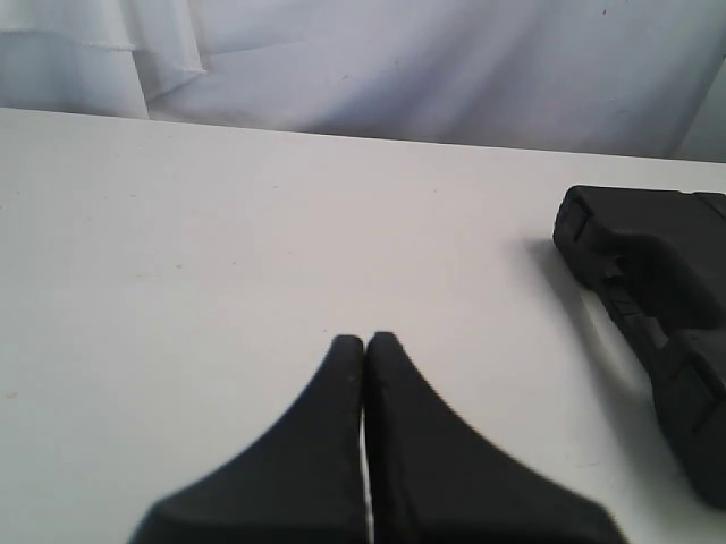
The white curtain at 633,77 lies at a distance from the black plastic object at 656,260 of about 52 cm.
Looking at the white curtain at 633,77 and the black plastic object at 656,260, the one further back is the white curtain.
